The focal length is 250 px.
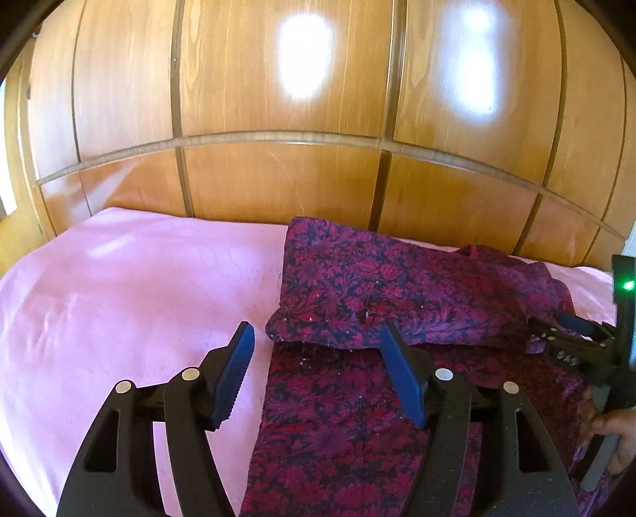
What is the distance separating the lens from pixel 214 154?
1.282ft

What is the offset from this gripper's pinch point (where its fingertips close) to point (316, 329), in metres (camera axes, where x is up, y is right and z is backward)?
(-0.017, -0.002, -0.057)

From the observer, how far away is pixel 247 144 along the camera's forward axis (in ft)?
1.240

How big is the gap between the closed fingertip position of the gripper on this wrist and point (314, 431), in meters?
0.086

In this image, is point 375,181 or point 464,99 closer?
point 464,99

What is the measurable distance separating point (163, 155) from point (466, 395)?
0.551m

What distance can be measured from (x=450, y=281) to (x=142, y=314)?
1.112 ft

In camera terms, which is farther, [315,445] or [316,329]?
[316,329]

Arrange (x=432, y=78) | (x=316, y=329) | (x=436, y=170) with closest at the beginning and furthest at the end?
(x=316, y=329) < (x=432, y=78) < (x=436, y=170)

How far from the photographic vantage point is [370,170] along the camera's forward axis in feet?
1.297

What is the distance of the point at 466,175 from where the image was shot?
37.4 centimetres

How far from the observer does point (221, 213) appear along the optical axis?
475mm

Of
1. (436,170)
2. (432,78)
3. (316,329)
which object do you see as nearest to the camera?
(316,329)

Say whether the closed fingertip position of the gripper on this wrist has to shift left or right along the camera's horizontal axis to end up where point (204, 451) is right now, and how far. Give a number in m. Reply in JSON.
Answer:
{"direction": "left", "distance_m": 0.028}

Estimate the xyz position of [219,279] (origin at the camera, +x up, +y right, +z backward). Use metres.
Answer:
(-0.020, -0.123, -0.285)

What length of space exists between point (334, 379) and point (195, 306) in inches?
6.71

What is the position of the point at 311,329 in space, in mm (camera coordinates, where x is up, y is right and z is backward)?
(-52, -6, -188)

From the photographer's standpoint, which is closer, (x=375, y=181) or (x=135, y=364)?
(x=135, y=364)

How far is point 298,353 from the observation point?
199mm

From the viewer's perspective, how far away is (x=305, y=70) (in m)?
0.282

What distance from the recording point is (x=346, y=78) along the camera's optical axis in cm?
28.8

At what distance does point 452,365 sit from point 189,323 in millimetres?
263

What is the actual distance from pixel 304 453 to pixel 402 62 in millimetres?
464

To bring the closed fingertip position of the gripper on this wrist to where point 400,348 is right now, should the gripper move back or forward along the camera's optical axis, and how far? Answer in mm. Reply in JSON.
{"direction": "back", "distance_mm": 39}

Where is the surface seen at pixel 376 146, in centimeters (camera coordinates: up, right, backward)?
(19.5, 9.6, -36.5)

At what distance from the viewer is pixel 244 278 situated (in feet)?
0.956

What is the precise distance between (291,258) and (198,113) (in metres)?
0.325
